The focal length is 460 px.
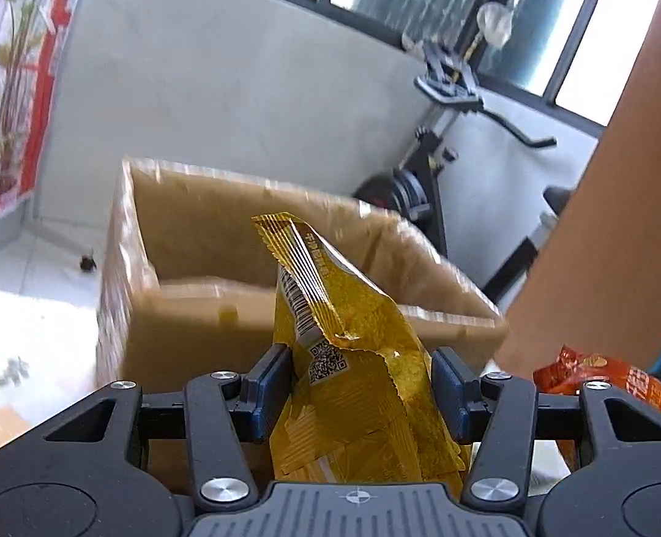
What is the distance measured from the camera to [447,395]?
0.357 feet

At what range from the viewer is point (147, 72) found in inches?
50.75

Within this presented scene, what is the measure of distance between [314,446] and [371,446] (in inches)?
0.66

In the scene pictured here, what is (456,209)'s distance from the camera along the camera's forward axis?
1.550 metres

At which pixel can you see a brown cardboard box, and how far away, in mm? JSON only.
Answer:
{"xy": [197, 231], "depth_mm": 345}

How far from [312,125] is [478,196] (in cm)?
64.0

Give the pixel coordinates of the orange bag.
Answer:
(607, 375)

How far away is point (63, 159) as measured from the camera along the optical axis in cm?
130.4

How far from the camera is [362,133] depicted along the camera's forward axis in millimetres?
1659

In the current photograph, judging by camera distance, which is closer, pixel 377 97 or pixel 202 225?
pixel 202 225

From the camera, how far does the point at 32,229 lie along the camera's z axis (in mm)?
1288

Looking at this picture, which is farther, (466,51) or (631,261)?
(466,51)

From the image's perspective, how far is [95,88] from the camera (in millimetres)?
1242

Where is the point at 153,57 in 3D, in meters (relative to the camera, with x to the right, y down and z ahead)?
(-0.578, -0.661, 1.271)

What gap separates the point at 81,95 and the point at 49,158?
23.6 cm

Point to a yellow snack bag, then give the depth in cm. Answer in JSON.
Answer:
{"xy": [350, 366], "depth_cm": 11.8}

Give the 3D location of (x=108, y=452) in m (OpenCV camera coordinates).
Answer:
(-0.038, 0.032, 0.067)

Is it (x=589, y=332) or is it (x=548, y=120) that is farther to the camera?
(x=548, y=120)

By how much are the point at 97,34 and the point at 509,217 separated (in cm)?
142.4

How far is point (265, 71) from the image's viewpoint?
1.428 meters
